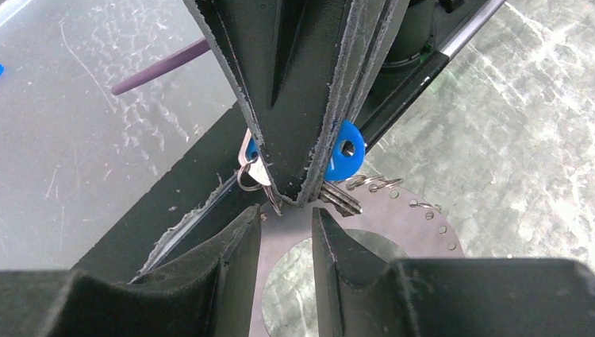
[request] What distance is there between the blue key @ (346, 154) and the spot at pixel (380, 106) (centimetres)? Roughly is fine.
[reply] 16
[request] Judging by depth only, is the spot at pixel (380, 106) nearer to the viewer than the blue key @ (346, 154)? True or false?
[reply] False.
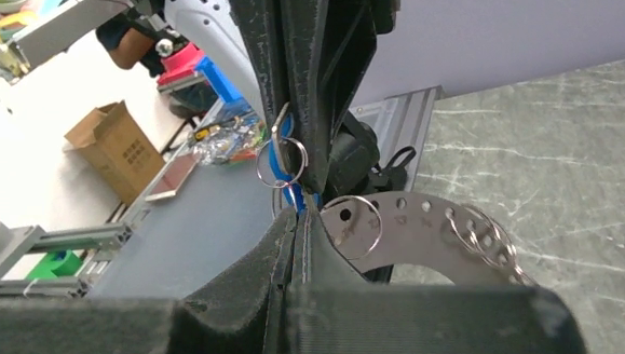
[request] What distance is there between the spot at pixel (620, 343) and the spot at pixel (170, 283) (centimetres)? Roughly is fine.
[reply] 53
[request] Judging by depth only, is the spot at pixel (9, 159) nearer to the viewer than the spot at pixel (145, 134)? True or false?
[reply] True.
